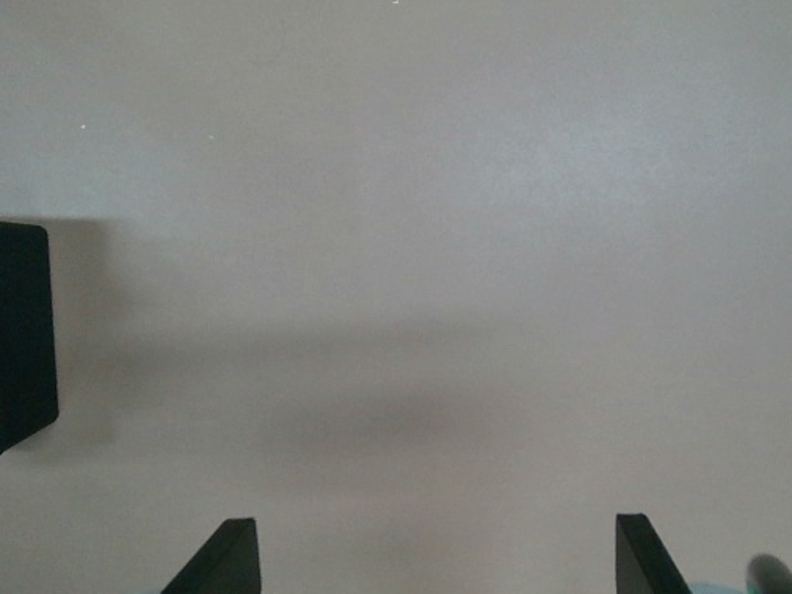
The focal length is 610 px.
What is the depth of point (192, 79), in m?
0.626
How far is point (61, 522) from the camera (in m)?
0.690
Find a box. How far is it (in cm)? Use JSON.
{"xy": [8, 339], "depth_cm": 58.2}
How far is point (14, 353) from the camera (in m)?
0.594
